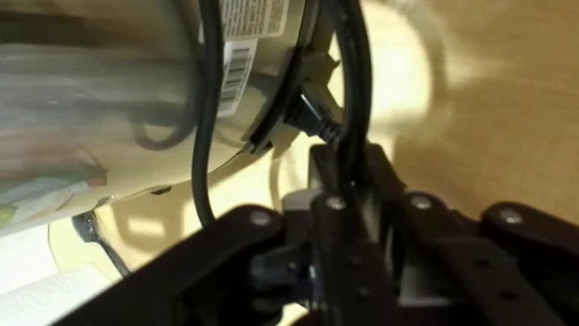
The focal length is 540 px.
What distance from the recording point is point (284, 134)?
0.338 meters

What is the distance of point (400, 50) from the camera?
279 millimetres

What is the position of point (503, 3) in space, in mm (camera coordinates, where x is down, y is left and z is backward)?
(-71, -95, -244)

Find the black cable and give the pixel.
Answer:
[357, 38]

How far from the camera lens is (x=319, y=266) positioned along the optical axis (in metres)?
0.101

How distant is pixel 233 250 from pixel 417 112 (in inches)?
7.57

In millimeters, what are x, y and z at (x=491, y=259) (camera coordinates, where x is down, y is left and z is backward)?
(18, -37, -103)

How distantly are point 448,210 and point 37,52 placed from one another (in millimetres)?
129

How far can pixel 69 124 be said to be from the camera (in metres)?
0.195

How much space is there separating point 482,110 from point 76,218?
385 millimetres

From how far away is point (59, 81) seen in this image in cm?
17.8

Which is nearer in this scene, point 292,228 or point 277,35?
point 292,228

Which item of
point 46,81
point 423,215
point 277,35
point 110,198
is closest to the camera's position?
point 423,215

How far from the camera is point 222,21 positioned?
20.5 centimetres

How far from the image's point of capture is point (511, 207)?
0.130 m

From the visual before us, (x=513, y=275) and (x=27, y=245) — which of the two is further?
(x=27, y=245)

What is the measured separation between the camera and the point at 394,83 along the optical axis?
285 mm

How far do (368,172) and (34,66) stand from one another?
10.9 centimetres
